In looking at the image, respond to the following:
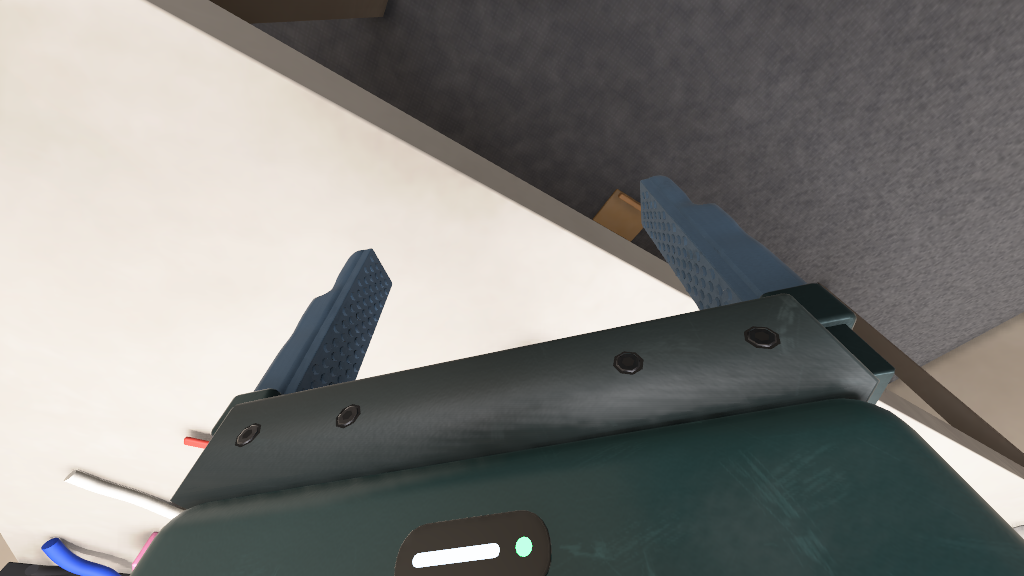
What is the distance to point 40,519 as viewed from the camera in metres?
0.467

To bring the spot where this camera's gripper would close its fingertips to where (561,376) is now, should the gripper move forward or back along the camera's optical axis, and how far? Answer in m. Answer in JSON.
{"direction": "back", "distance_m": 0.091}

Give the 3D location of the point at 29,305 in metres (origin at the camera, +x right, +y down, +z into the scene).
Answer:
(-0.345, 0.013, 0.258)

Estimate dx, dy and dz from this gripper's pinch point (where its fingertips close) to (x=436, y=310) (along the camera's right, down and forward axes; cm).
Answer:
(-5.5, 3.9, 12.3)

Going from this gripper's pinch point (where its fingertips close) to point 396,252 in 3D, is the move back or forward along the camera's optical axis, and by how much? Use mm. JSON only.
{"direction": "forward", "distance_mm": 90}

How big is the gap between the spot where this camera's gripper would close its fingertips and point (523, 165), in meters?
0.865

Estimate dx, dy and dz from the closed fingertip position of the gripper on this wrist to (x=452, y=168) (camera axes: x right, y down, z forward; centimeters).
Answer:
(-3.2, -4.8, 5.8)

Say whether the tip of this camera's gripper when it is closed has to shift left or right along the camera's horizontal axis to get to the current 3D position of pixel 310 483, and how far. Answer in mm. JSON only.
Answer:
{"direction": "left", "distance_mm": 30}

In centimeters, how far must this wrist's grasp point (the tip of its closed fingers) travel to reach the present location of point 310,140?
13.0

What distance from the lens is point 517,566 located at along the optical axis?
40mm

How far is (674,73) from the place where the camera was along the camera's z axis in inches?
33.13

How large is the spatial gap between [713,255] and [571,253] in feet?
0.506

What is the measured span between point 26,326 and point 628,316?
45.5 cm

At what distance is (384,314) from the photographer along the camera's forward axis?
10.81 inches

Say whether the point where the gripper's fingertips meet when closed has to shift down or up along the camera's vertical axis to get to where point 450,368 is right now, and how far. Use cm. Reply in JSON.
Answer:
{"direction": "down", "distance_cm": 3.7}

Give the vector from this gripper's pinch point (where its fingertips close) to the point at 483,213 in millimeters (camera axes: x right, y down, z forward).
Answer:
(-15, -25, 75)

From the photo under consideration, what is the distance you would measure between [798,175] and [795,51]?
1.072 feet

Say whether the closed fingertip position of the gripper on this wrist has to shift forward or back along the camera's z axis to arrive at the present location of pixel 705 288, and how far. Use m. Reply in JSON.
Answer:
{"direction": "back", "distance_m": 0.052}

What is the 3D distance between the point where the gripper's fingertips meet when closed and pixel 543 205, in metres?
0.105

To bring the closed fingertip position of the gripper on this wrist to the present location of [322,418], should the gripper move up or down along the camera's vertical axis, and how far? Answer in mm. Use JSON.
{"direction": "down", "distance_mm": 46}
